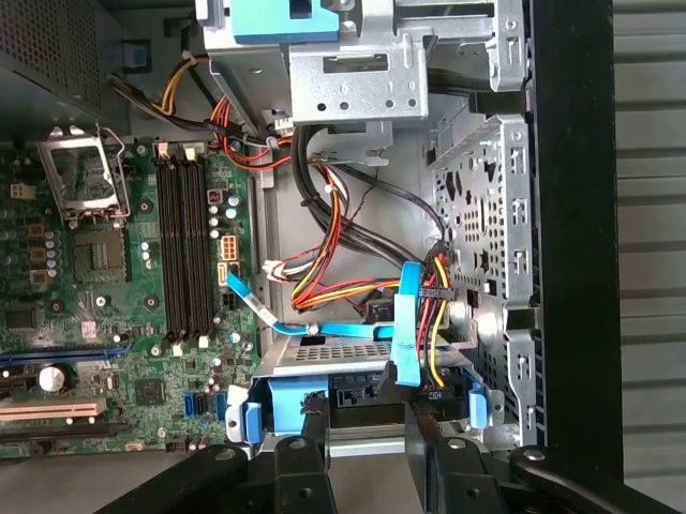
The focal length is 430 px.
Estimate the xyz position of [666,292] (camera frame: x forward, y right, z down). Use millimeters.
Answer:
(364, 281, 27)

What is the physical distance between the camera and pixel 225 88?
217 millimetres

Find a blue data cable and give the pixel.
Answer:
(406, 322)

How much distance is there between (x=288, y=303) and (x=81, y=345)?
0.17m

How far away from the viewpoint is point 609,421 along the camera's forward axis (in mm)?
185

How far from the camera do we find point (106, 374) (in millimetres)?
337

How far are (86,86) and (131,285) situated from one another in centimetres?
14.6

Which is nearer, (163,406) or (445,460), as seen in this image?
(445,460)

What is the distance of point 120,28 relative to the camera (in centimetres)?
33.4

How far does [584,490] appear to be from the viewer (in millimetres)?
89

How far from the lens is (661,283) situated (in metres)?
0.36

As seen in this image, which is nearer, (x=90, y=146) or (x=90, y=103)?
(x=90, y=103)

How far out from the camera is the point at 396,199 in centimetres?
35.0

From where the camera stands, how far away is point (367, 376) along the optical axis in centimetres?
21.0

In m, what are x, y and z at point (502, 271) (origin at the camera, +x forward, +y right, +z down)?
(0.219, 0.082, 0.005)

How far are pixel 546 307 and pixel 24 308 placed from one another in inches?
14.64

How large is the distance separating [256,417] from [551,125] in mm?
182

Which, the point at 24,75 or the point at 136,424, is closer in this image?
the point at 24,75
